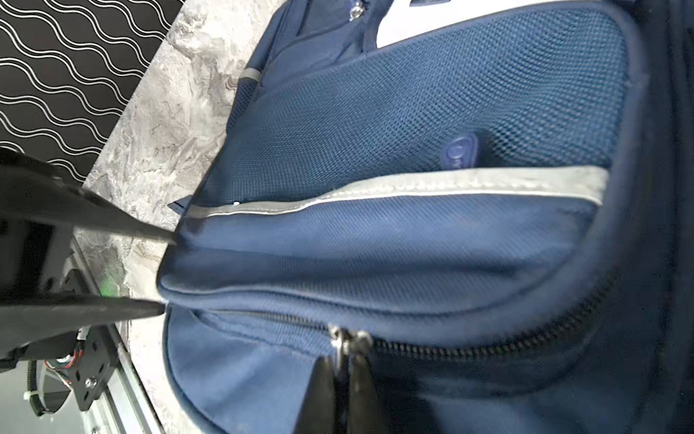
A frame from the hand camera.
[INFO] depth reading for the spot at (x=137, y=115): 57.8 centimetres
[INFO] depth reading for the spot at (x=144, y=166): 52.3 centimetres
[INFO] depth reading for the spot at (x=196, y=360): 15.3 centimetres
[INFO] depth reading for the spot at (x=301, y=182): 17.0 centimetres
